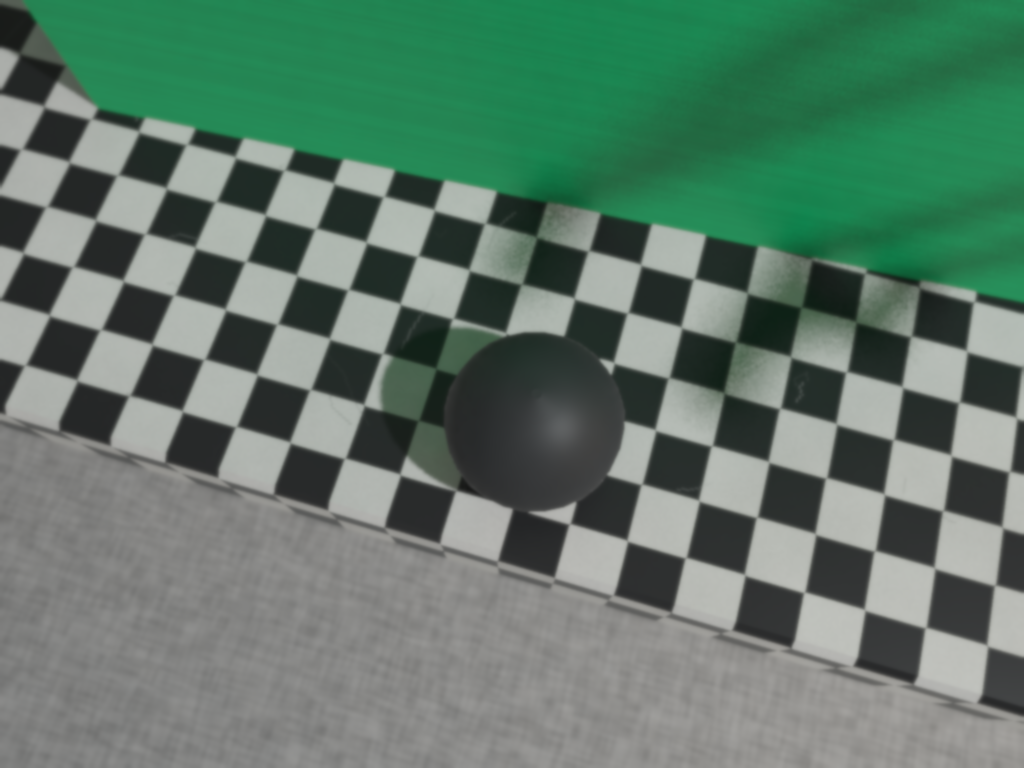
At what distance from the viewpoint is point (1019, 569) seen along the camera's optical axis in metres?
0.221

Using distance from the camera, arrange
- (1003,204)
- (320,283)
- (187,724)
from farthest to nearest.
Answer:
(187,724) → (320,283) → (1003,204)

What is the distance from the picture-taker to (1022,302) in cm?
24.3

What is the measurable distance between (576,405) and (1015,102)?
10.1cm

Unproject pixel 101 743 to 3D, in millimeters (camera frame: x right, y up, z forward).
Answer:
(-399, -350, 913)

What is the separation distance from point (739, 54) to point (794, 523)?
0.109 metres

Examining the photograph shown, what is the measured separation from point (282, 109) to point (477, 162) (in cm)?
5.1

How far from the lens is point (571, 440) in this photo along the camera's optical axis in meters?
0.192

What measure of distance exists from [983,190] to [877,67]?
0.047 metres

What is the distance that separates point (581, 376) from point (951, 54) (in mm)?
91

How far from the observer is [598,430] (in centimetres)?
19.6

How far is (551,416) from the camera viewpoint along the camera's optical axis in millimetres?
191

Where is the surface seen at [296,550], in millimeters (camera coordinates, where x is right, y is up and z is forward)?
(-223, -173, 973)

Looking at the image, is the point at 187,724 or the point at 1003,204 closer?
the point at 1003,204

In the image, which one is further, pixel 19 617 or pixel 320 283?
pixel 19 617

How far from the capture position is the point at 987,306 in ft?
0.795

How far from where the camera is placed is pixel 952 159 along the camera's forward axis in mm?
196

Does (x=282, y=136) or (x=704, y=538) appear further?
(x=282, y=136)

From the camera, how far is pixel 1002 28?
0.160 metres

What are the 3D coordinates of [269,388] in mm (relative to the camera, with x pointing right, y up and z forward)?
(-61, -1, 234)

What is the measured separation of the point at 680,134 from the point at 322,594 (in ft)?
2.720

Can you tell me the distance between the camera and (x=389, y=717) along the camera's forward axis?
921 mm

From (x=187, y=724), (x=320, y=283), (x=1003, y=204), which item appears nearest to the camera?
(x=1003, y=204)
